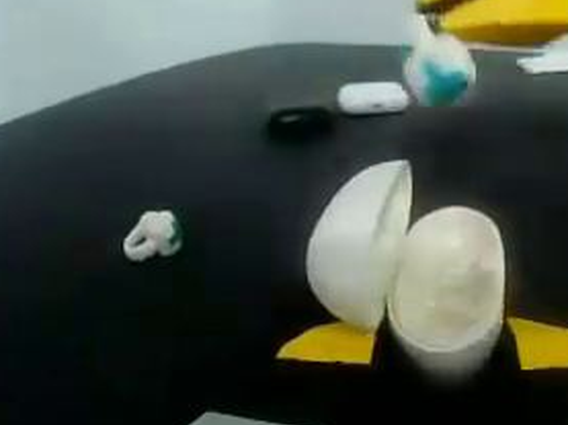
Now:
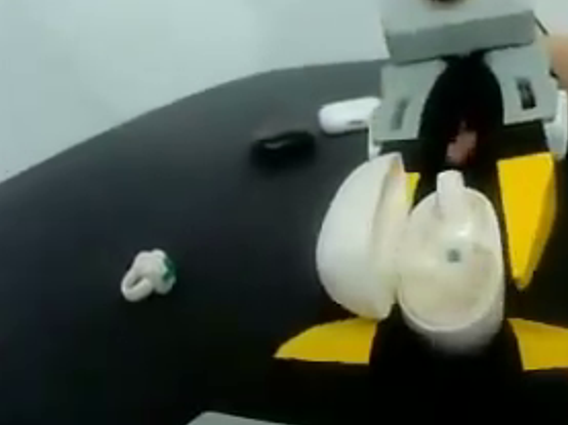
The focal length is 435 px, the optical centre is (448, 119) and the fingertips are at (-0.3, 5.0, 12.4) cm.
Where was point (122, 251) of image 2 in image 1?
[126, 208]
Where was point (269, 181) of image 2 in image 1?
[285, 153]
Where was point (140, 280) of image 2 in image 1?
[144, 240]
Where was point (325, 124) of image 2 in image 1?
[344, 104]
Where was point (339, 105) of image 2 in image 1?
[359, 87]
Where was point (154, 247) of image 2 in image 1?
[162, 208]
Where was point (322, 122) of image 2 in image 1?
[341, 101]
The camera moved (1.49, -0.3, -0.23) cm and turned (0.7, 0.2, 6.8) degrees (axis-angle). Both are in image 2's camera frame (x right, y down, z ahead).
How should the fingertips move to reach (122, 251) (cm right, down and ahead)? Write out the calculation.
Match in image 1: (126, 208)
Lens distortion: too large to triangulate
Estimated depth ≈ 18.0 cm
Right of the camera ≈ -17.8 cm
Down from the camera ≈ 7.2 cm
Offset = (right, down, depth) − fingertips = (-17.8, 7.2, 18.0) − (-0.3, 5.0, 12.4) = (-17.5, 2.2, 5.6) cm
Between the fingers? no
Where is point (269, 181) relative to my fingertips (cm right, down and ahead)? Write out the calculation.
Match in image 1: (285, 153)
Lens distortion: too large to triangulate
Estimated depth ≈ 26.3 cm
Right of the camera ≈ -11.6 cm
Down from the camera ≈ 4.0 cm
Offset = (right, down, depth) − fingertips = (-11.6, 4.0, 26.3) − (-0.3, 5.0, 12.4) = (-11.3, -1.0, 13.9) cm
Between the fingers? no
